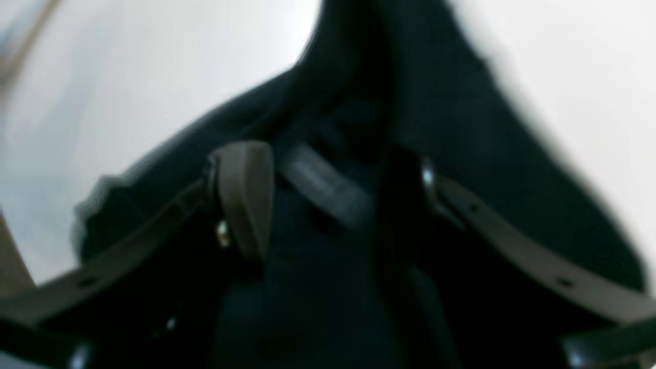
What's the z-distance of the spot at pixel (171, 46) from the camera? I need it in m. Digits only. 0.185
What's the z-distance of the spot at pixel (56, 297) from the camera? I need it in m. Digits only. 0.048
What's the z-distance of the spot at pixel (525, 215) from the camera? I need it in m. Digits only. 0.163
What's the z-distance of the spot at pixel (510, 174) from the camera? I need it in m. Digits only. 0.166
